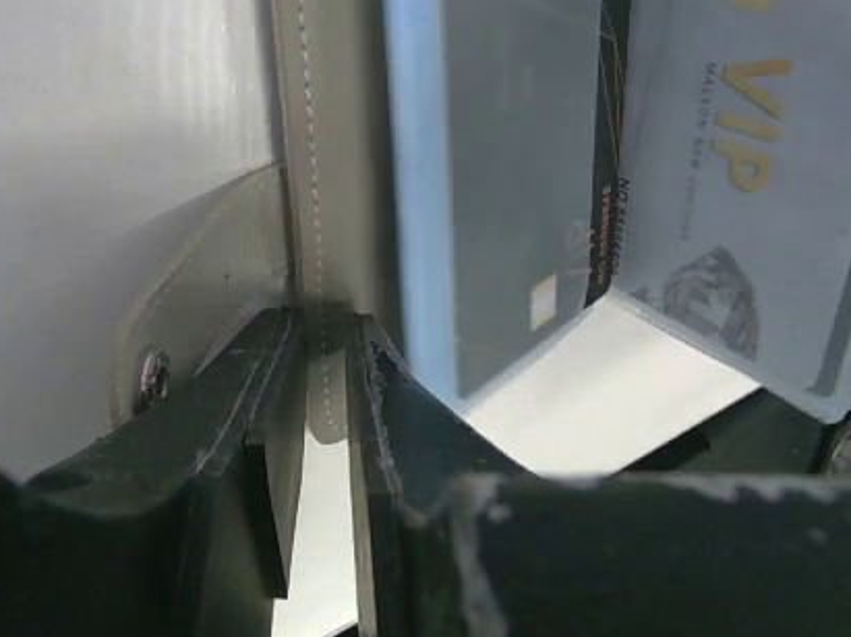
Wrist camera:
| the card holder at pixel (334, 27) forward separation from the jaw tips along the gripper's pointing direction (cm) | 2.4 |
| the grey credit card at pixel (537, 9) left-right offset from the jaws (cm) | right by 3.8 |
| lens-to-grey credit card at pixel (537, 9) distance (cm) | 14.2 |
